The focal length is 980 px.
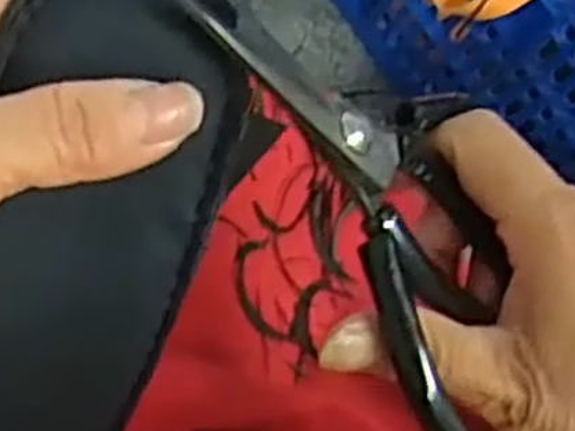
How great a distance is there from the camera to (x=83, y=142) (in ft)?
0.701

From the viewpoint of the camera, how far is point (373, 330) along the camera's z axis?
260 millimetres

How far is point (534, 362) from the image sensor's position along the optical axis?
0.267m

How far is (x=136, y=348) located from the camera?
25.9cm

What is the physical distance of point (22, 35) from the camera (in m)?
0.225

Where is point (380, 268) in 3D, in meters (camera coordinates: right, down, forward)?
(0.023, 0.014, 0.259)

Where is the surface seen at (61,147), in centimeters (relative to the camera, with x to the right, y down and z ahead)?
(-5.0, -1.5, 21.1)

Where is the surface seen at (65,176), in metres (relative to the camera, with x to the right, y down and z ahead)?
(-0.050, -0.009, 0.215)

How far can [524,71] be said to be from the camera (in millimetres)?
748

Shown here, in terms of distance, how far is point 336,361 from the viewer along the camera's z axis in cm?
25.5

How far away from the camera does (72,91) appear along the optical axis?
21.6 cm

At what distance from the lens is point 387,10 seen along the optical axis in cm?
85.3

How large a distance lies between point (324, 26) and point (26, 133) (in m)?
0.703
